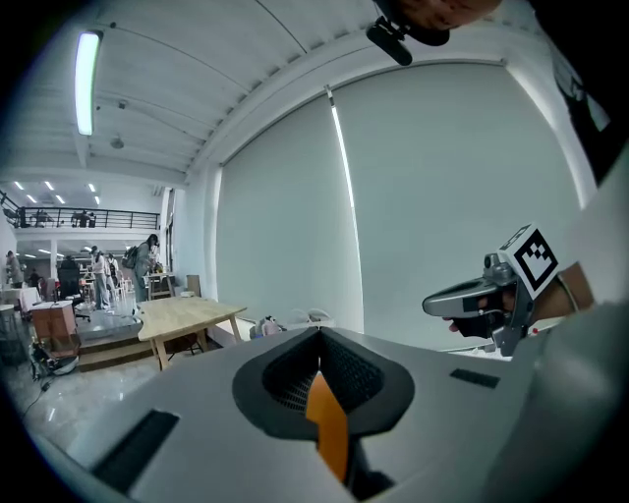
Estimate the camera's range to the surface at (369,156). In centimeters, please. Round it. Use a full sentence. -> Relative to the camera, the surface at (369,156) sits at a depth of 84 centimeters.
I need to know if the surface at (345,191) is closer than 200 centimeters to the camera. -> yep
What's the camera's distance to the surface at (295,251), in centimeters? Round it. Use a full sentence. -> The distance from the camera to the surface at (295,251) is 115 centimeters.
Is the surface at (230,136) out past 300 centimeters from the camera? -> nope
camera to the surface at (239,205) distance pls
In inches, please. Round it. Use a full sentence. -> The estimated depth of the surface at (239,205) from the camera is 59 inches.
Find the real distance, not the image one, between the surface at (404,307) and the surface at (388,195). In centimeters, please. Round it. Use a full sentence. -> Between the surface at (404,307) and the surface at (388,195), the distance is 67 centimeters.
